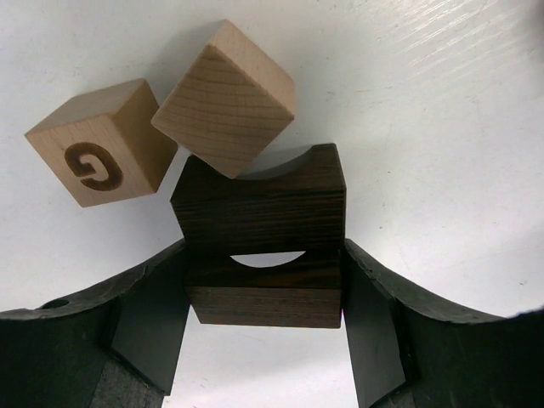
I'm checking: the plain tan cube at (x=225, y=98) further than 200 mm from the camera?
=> no
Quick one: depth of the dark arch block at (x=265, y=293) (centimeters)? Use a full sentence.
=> The distance between the lens and the dark arch block at (x=265, y=293) is 12.0 cm.
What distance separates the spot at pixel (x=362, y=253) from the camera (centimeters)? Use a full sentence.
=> The distance from the camera to the spot at pixel (x=362, y=253) is 11.9 cm.
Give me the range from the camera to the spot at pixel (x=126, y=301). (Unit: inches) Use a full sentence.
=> From the viewpoint of this photo, the spot at pixel (x=126, y=301) is 3.2 in away.
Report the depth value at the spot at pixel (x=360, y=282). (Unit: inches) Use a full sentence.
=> From where the picture was taken, the spot at pixel (x=360, y=282) is about 4.1 in away.
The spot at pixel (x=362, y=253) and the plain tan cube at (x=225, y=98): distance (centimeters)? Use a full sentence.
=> Measured in 3D, the distance from the spot at pixel (x=362, y=253) to the plain tan cube at (x=225, y=98) is 7.0 cm.
